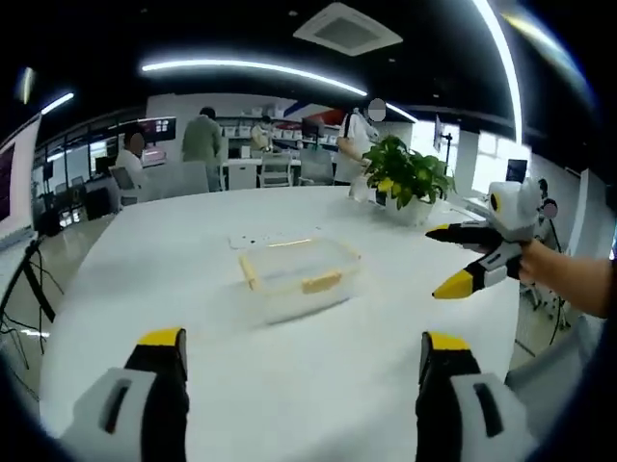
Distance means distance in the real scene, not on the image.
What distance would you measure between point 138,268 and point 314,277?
0.381 m

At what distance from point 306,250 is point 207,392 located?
289mm

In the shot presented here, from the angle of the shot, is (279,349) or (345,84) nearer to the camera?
(279,349)

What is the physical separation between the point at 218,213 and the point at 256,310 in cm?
48.7

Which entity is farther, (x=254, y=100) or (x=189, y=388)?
(x=254, y=100)

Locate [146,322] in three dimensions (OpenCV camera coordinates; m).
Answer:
(-0.243, 0.129, 0.219)

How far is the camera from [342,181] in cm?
157.1

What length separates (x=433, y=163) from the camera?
0.598 metres

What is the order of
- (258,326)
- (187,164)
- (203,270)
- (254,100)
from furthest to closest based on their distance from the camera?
(254,100) → (187,164) → (203,270) → (258,326)

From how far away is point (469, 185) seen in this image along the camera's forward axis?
336.5cm

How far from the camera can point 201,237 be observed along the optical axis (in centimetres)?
49.0

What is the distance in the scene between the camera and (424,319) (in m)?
0.288

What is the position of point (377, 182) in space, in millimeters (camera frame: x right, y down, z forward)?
(278, -216, 728)

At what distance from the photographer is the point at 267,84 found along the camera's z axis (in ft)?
14.248

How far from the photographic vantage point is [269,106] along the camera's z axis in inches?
191.41

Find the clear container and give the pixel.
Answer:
(299, 274)

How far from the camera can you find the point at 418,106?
3.860 meters

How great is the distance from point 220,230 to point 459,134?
5.312m
